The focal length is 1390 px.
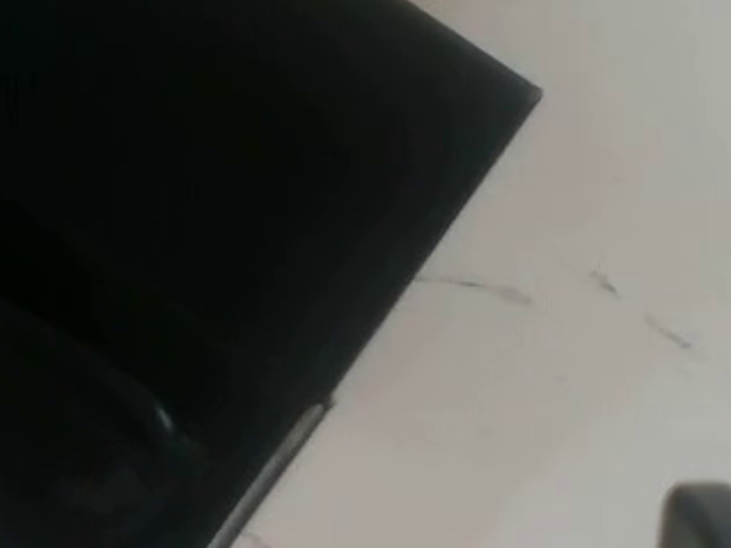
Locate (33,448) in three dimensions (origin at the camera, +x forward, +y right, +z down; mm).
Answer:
(257, -63, 33)

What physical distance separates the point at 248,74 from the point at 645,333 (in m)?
0.098

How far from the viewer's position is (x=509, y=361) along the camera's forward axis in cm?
29.3

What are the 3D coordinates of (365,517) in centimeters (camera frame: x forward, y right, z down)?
(29.2, 0.0, 5.1)

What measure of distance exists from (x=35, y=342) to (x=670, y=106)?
13.7 cm

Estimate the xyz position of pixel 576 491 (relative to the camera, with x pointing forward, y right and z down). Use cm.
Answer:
(28.8, 4.3, 4.5)

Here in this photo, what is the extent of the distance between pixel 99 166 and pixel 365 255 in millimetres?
53

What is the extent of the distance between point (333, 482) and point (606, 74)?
0.102 m

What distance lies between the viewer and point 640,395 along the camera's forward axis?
0.288m

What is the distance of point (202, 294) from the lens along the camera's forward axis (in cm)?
25.6

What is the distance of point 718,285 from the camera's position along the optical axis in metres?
0.289

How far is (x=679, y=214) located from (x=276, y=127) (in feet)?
0.292

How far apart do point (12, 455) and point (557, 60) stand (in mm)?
139

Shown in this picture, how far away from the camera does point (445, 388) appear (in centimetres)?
29.4

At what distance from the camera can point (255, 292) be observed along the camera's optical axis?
0.254 m

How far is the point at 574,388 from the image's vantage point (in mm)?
291

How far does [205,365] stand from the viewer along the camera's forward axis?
0.835 ft

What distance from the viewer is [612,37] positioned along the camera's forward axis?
29.8 centimetres
